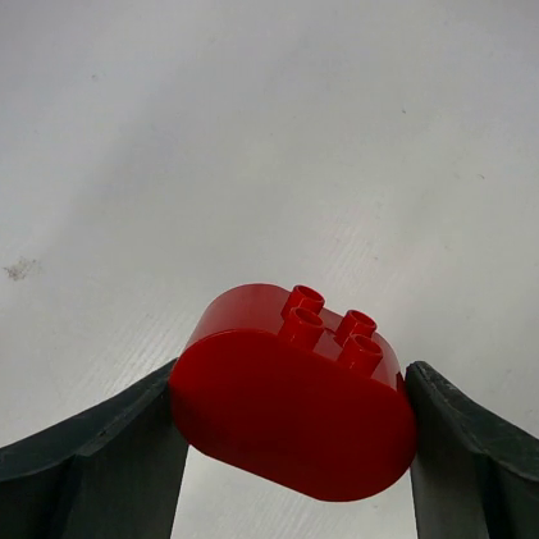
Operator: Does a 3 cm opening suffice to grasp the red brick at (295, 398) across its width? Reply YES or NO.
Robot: NO
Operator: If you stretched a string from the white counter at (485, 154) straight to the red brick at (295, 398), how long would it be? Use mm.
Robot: approximately 275 mm
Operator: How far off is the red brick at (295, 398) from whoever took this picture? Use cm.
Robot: approximately 11.7 cm
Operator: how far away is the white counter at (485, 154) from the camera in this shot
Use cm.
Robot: approximately 33.0 cm
